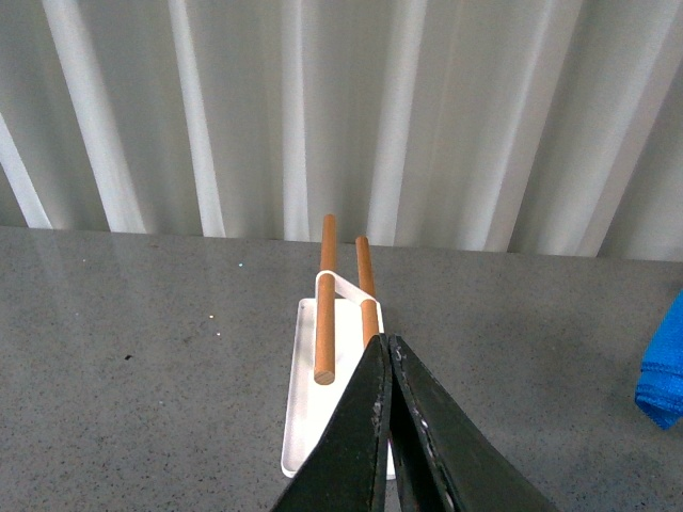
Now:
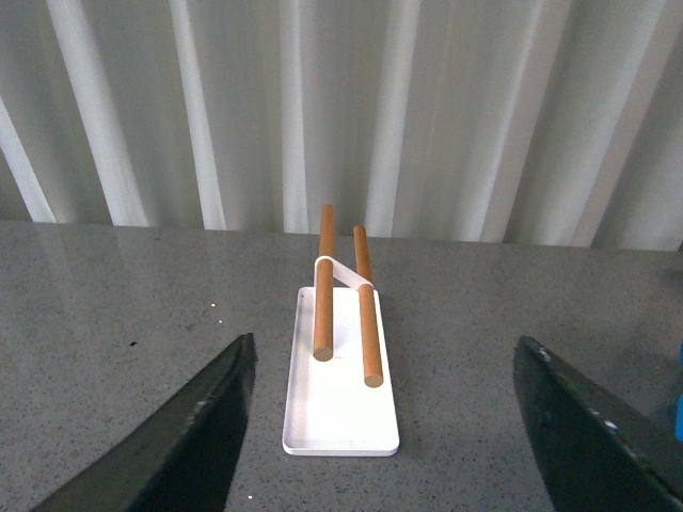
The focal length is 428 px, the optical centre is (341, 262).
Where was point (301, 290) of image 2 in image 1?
[301, 302]
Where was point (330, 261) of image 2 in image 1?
[332, 276]
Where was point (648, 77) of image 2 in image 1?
[659, 85]
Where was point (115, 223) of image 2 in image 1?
[113, 229]
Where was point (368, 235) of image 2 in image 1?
[371, 244]
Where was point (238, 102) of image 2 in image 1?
[238, 108]
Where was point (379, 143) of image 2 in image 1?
[382, 150]
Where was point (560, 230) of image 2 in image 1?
[567, 239]
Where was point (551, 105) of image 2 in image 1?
[558, 112]
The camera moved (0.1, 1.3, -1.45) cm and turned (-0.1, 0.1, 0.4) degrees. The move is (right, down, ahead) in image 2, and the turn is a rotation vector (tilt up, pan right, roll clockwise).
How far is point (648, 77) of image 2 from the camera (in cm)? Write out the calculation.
Same point in image 1: (659, 85)
Lens distortion: small
With the camera's turn undone = (659, 85) rotated by (0.1, -0.1, -0.4) degrees = (657, 82)
Disparity in x = 657 - 648 = 9 px, too small to triangulate
Estimated depth ≈ 56.7 cm
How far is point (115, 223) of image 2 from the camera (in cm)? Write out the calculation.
Same point in image 1: (113, 229)
Lens distortion: small
With the camera's turn undone = (113, 229) rotated by (0.1, -0.1, -0.4) degrees = (112, 230)
Disparity in y = 230 - 223 = 7 px, too small to triangulate
Estimated depth ≈ 74.4 cm
